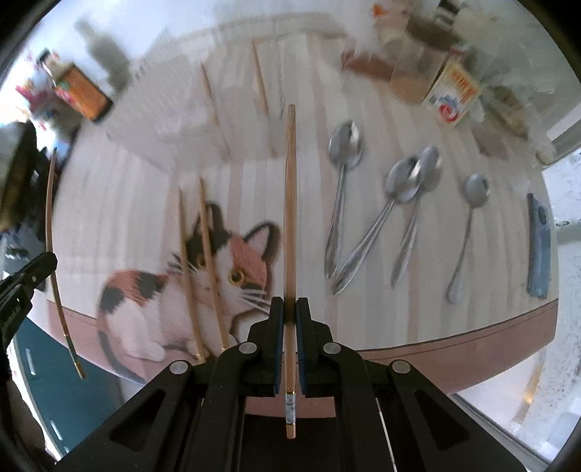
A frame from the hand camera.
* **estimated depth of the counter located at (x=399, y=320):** 7.3 inches
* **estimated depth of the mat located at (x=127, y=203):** 9.6 inches
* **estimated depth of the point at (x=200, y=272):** 8.4 inches
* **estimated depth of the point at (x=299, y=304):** 4.3 inches
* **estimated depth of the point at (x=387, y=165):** 8.2 inches
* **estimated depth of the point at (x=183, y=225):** 8.9 inches
